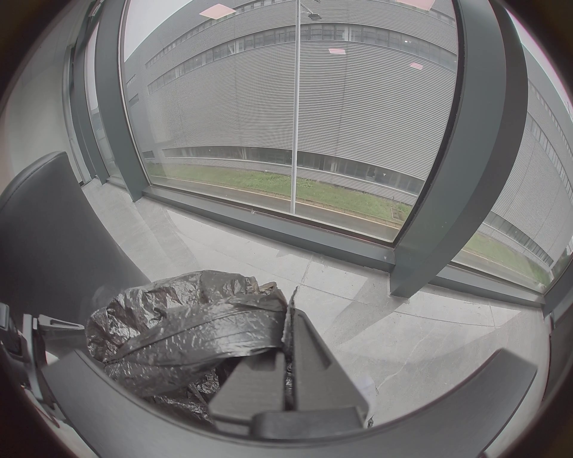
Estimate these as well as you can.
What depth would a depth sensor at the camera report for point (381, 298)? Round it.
About 15 inches.
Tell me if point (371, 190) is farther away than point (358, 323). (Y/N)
Y.
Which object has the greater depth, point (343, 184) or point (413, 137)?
Point (343, 184).
